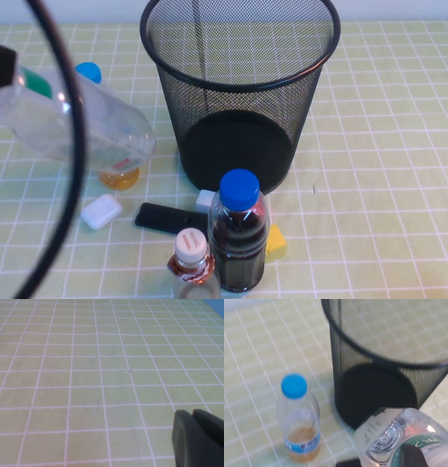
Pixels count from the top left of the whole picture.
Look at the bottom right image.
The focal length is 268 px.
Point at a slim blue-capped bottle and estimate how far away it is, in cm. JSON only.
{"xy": [298, 419], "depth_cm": 38.2}
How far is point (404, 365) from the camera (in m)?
0.320
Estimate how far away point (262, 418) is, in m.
0.563
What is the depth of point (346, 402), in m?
0.502
